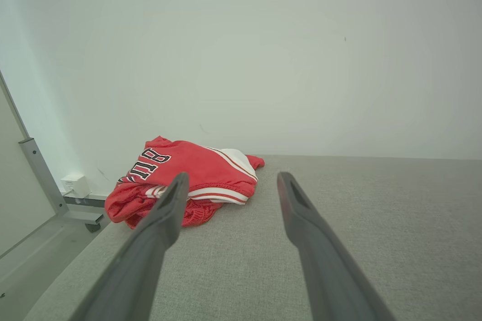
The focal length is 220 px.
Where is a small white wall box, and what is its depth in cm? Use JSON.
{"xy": [73, 180], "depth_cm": 87.0}
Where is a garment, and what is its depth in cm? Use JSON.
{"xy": [219, 168], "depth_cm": 33.3}
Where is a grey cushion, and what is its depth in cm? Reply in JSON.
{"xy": [421, 214], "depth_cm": 28.1}
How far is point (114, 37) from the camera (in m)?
0.64
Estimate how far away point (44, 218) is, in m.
0.78
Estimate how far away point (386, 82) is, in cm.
54.1
